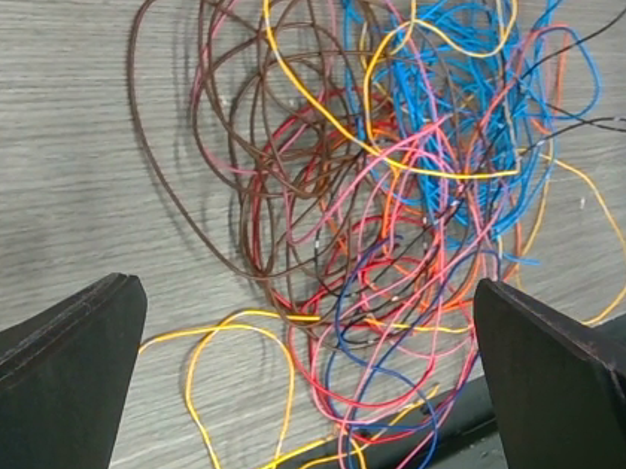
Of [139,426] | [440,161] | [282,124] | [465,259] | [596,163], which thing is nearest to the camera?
[139,426]

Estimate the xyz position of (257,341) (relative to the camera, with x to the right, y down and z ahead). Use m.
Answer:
(-0.026, 0.050, 0.274)

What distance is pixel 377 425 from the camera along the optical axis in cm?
32.0

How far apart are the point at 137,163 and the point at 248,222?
0.056 metres

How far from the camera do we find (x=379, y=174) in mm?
301

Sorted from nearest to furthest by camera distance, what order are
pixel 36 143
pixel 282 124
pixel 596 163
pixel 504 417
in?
pixel 504 417
pixel 36 143
pixel 282 124
pixel 596 163

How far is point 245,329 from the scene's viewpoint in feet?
0.886

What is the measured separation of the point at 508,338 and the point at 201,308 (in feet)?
0.529

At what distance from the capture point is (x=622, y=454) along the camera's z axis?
79 mm

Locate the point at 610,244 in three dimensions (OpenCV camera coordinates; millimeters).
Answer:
(227, 8, 441)

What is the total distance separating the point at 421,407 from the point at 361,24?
21.7 centimetres

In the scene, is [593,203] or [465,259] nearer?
[465,259]

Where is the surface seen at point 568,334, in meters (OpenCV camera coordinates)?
(0.045, 0.017, 0.102)

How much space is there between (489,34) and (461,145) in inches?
2.75

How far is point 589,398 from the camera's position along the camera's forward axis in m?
0.088

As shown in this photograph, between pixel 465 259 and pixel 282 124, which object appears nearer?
pixel 282 124

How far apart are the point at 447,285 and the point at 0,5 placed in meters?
0.254

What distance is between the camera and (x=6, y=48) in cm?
20.6

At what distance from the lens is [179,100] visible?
0.243 metres

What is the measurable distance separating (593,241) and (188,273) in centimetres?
31.6

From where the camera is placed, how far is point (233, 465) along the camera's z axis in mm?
273

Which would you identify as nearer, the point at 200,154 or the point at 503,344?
the point at 503,344

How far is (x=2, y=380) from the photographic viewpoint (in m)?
0.084
